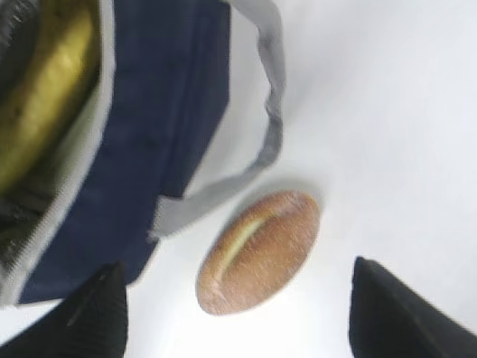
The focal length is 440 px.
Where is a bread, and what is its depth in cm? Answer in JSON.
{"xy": [261, 244], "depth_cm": 30.6}
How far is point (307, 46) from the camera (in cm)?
37.4
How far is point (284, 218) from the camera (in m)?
0.317
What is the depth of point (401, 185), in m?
0.371
